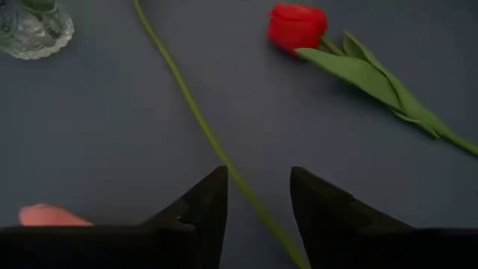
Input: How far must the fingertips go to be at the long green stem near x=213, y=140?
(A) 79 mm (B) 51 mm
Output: B
